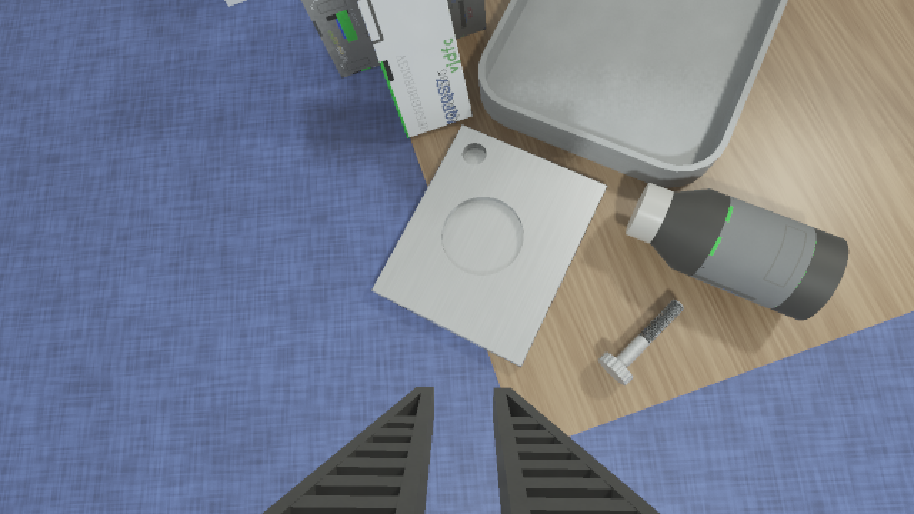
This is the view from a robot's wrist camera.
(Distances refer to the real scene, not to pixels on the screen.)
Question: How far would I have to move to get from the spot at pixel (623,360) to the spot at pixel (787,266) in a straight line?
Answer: 8.9 cm

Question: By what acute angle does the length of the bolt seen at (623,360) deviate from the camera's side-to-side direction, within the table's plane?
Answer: 43 degrees

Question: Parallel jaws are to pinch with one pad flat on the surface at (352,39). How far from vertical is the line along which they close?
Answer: 90 degrees

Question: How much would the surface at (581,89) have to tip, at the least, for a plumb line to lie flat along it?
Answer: 90 degrees

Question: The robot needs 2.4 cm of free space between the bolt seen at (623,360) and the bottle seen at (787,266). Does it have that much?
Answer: no

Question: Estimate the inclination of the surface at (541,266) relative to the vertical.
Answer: 90 degrees

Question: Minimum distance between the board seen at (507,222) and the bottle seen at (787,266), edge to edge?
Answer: 1.9 cm

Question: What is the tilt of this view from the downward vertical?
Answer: 16 degrees

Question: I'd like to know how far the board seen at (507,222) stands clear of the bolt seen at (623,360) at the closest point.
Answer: 3.4 cm

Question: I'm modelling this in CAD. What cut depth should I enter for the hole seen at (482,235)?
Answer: 0.5 cm

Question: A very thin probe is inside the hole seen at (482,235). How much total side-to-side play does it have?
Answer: 4.7 cm

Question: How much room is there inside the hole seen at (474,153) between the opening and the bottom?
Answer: 0.7 cm

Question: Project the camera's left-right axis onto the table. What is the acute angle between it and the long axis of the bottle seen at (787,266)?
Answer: 25 degrees

